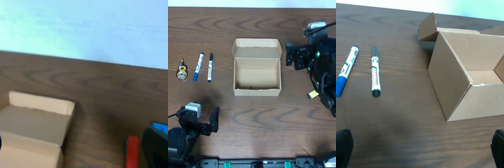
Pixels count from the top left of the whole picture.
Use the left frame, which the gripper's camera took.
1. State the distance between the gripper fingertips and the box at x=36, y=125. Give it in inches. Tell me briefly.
It's 11.0 inches.
